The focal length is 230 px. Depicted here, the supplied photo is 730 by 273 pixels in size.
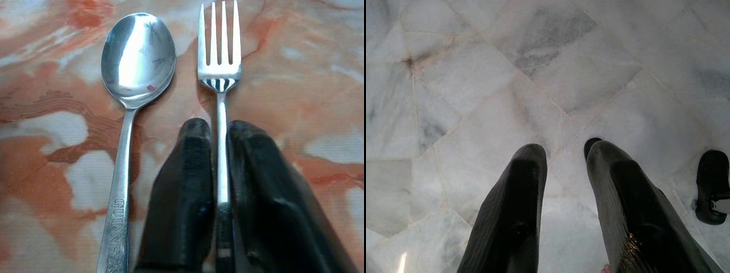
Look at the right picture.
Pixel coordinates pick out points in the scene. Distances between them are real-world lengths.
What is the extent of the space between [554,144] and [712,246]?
52.3 cm

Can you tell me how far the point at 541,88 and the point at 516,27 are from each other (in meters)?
0.206

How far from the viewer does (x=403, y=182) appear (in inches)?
29.45

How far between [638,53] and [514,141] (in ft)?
1.445

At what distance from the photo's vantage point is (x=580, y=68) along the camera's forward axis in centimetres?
66.7

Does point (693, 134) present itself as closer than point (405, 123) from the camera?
Yes

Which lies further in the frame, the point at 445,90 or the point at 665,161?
the point at 445,90

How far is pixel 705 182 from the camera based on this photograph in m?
0.614

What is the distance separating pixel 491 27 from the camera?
0.705 metres

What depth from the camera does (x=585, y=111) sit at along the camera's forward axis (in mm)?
664

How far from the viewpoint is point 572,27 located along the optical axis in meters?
0.672

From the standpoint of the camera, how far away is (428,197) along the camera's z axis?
2.411 feet

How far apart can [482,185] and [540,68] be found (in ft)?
1.310

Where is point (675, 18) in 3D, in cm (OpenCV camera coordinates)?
(35.3, -33.1, 63.4)

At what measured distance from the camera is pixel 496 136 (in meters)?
0.701

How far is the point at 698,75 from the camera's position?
0.625 metres

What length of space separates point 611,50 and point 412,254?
90.2cm

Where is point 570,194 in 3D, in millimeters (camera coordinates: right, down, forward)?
(61, 169, 668)

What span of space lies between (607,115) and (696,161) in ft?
0.900

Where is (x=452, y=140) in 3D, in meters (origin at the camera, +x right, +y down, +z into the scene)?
(-0.308, 0.014, 0.722)

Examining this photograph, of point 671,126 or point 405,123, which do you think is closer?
point 671,126
